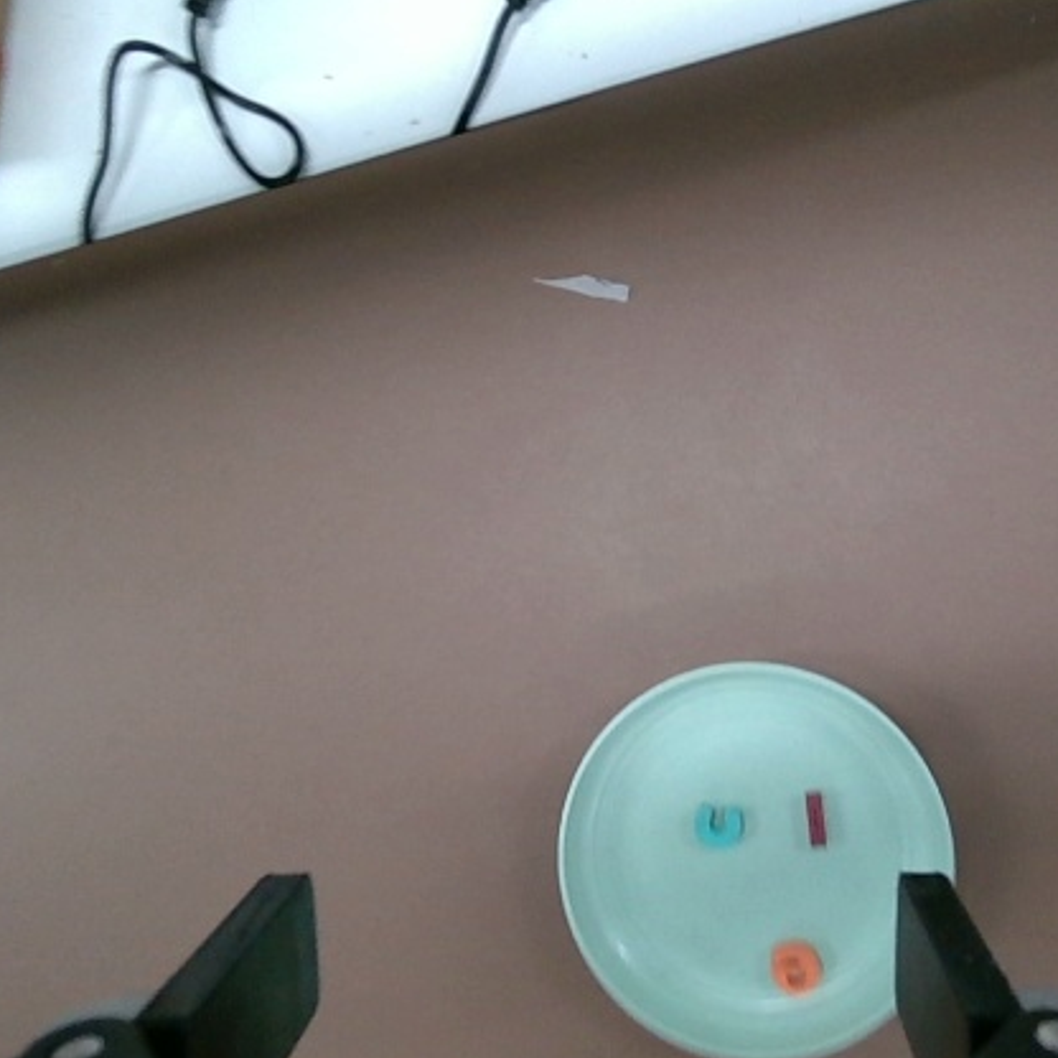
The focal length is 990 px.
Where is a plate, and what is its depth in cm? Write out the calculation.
Pixel: (746, 817)
Edges: (670, 1042), (825, 680)
Size in the image = √((825 − 670)² + (1042 − 680)²) = 394 px
True size ≈ 19.6 cm
Depth = focal length × true size ÷ size in the image = 990 × 19.6 ÷ 394 = 49.2 cm
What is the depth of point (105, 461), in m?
0.562
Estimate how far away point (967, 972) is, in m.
0.119
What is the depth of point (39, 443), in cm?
56.7
